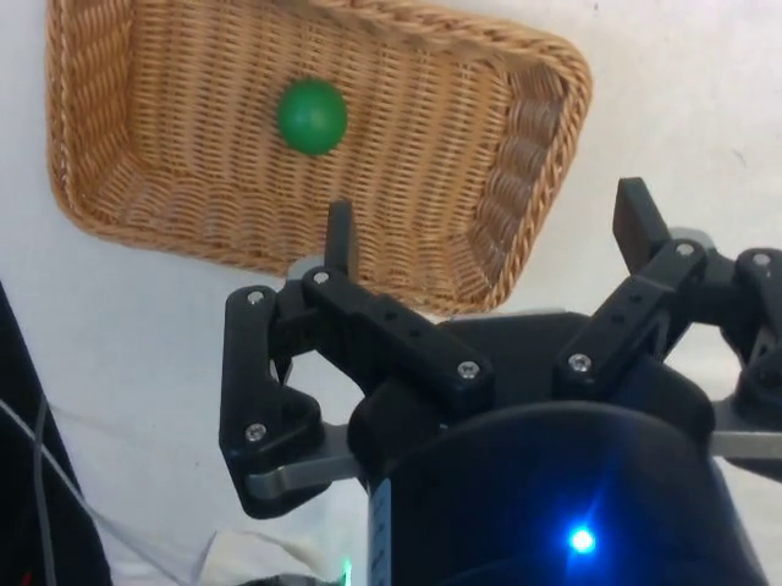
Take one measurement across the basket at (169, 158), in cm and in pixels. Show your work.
Actual size ≈ 29.7 cm
Edge pixels: (48, 73), (558, 186)
Size in pixels = √((558 - 48)² + (186 - 73)²) = 522 px
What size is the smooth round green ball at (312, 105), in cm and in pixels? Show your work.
Actual size ≈ 4.4 cm
Edge pixels: (312, 79), (312, 154)
Size in pixels = 154 - 79 = 75 px
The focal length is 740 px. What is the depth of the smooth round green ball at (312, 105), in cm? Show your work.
Depth = focal length · actual size / size in pixels = 740 · 4.4 / 75 = 43.4 cm
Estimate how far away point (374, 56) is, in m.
0.454
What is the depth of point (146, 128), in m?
0.485
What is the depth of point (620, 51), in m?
0.457
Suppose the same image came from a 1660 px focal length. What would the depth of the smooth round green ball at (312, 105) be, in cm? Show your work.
Depth = focal length · actual size / size in pixels = 1660 · 4.4 / 75 = 97.4 cm
